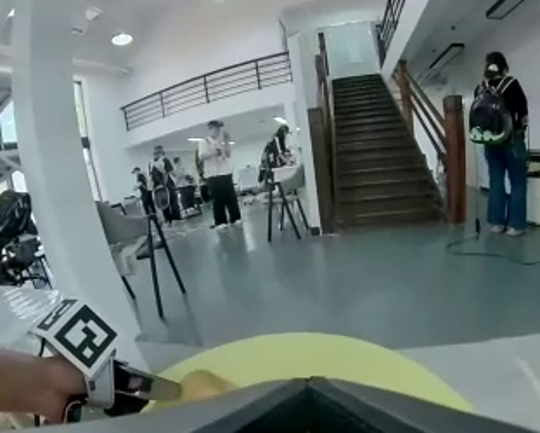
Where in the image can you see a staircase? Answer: x=371, y=151
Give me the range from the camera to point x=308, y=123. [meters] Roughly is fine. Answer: 2.4 m
